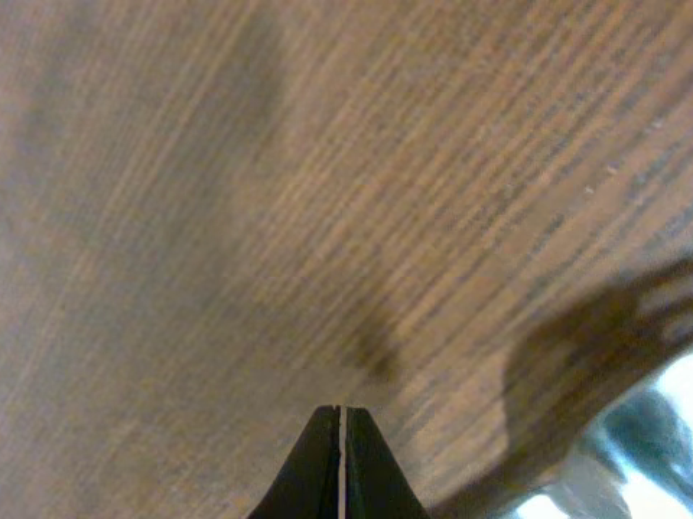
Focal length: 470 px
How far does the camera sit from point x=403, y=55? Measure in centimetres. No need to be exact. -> That's 10 centimetres.
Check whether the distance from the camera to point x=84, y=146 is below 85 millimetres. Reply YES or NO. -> NO
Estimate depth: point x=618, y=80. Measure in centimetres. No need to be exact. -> It's roughly 9 centimetres from the lens.
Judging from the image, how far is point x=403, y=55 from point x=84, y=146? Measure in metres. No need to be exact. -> That's roughly 0.09 metres.
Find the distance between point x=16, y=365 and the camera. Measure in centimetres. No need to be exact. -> Depth: 15 centimetres.
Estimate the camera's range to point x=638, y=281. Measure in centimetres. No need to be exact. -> Roughly 9 centimetres.
